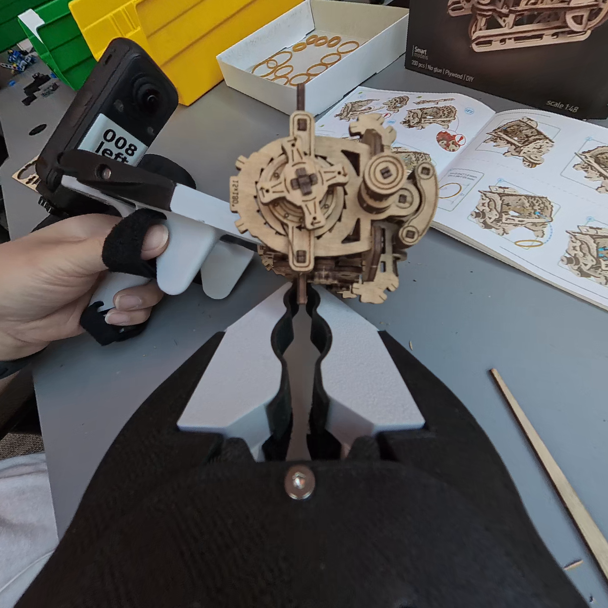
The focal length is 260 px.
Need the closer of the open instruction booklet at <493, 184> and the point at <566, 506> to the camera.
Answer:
The point at <566, 506>
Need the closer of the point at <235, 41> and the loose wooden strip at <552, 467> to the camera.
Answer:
The loose wooden strip at <552, 467>
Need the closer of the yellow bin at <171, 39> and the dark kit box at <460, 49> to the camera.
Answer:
The dark kit box
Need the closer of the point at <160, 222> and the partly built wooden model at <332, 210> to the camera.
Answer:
The partly built wooden model at <332, 210>
